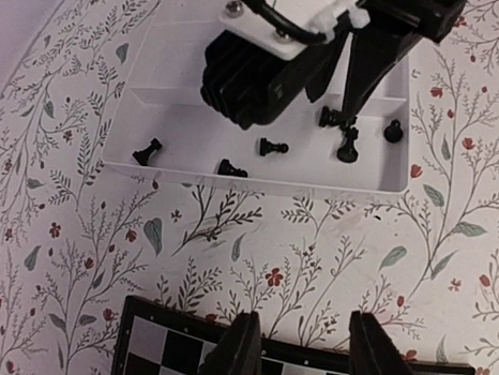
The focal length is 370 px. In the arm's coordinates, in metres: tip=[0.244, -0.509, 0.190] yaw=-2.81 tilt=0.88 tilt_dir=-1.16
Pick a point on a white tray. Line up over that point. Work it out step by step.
White tray: pixel (163, 107)
Where the gripper would land: (329, 310)
Gap right in the picture ≈ -0.160 m
Gap up in the picture ≈ 0.185 m
Picture right, in the arm's axes = (cos(yaw), sin(yaw)) = (cos(-2.81), sin(-2.81)) = (-0.946, -0.326)
Picture up, in the arm's axes = (-sin(yaw), cos(yaw)) = (0.326, -0.946)
Move = gap right · picture right + gap up · picture up = -0.160 · (-0.946, -0.326) + 0.185 · (0.326, -0.946) = (0.212, -0.123) m
Target = tip + move = (0.244, -0.509) + (0.212, -0.123) = (0.456, -0.632) m
Length of the move = √(0.212² + (-0.123)²) = 0.245 m
Already lined up (within 0.02 m)? 0.245 ≥ 0.02, so no
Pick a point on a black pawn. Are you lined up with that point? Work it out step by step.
Black pawn: pixel (346, 153)
Where the gripper would land: (329, 310)
Gap right in the picture ≈ 0.017 m
Gap up in the picture ≈ 0.122 m
Picture right, in the arm's axes = (cos(yaw), sin(yaw)) = (cos(-2.81), sin(-2.81)) = (-0.946, -0.326)
Picture up, in the arm's axes = (-sin(yaw), cos(yaw)) = (0.326, -0.946)
Move = gap right · picture right + gap up · picture up = 0.017 · (-0.946, -0.326) + 0.122 · (0.326, -0.946) = (0.024, -0.121) m
Target = tip + move = (0.244, -0.509) + (0.024, -0.121) = (0.268, -0.630) m
Length of the move = √(0.024² + (-0.121)²) = 0.123 m
Lined up (within 0.02 m)? 0.123 ≥ 0.02, so no
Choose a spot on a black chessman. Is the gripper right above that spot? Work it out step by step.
Black chessman: pixel (141, 155)
Where the gripper would land: (329, 310)
Gap right in the picture ≈ -0.168 m
Gap up in the picture ≈ 0.129 m
Picture right, in the arm's axes = (cos(yaw), sin(yaw)) = (cos(-2.81), sin(-2.81)) = (-0.946, -0.326)
Picture up, in the arm's axes = (-sin(yaw), cos(yaw)) = (0.326, -0.946)
Move = gap right · picture right + gap up · picture up = -0.168 · (-0.946, -0.326) + 0.129 · (0.326, -0.946) = (0.201, -0.067) m
Target = tip + move = (0.244, -0.509) + (0.201, -0.067) = (0.445, -0.576) m
Length of the move = √(0.201² + (-0.067)²) = 0.212 m
Lined up (within 0.02 m)? 0.212 ≥ 0.02, so no
